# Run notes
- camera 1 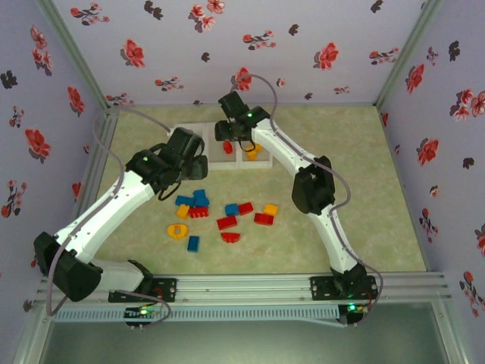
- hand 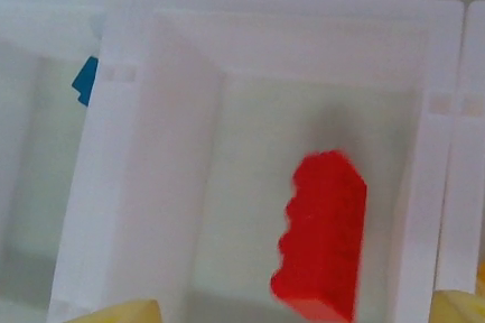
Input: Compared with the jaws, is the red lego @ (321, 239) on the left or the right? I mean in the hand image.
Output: Right.
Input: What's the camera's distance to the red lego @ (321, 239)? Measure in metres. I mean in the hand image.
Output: 0.163 meters.
